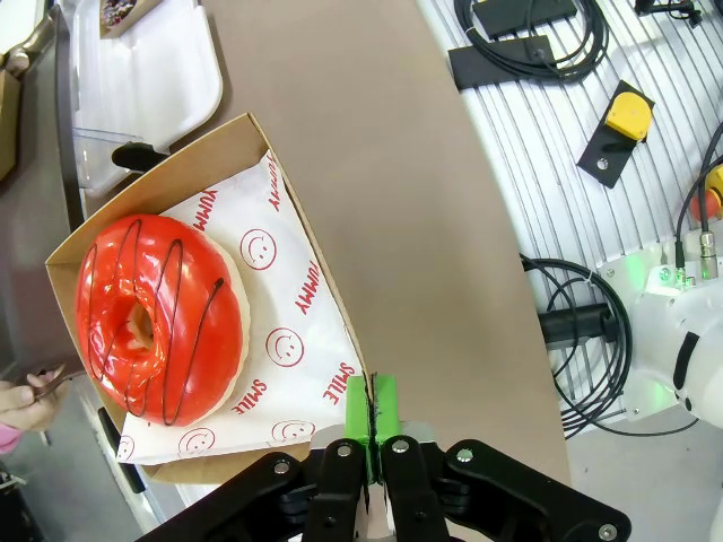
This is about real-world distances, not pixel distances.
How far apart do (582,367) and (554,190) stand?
0.809 feet

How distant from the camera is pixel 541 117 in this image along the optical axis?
49.7cm

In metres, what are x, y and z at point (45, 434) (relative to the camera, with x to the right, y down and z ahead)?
(-2.386, 1.196, 2.262)

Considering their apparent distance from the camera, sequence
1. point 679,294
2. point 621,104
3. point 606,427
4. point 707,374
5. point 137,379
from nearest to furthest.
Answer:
point 137,379
point 707,374
point 679,294
point 621,104
point 606,427

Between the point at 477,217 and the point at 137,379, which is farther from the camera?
the point at 477,217

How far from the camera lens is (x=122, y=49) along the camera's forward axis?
0.524 m

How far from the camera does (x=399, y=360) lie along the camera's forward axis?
43.6 cm

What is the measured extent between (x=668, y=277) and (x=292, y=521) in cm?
54.7

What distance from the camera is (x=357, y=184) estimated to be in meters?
0.433

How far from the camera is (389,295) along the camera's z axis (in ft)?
1.422

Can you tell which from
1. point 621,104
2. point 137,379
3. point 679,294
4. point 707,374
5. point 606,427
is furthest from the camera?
point 606,427

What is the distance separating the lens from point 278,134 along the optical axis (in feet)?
1.498

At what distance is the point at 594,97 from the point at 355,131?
348 mm

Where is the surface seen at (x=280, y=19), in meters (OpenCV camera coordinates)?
(-0.102, -0.327, 0.443)

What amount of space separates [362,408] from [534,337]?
325mm

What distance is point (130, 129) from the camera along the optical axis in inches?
20.58

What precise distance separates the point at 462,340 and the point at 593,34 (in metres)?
0.475

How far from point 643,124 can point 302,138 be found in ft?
1.448

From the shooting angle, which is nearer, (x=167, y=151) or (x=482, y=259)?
(x=482, y=259)

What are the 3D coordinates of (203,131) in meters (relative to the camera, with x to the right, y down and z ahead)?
(-0.206, -0.190, 0.487)

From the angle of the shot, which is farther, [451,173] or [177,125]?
[177,125]

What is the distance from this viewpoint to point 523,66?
1.564 ft

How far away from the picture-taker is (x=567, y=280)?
50.0cm
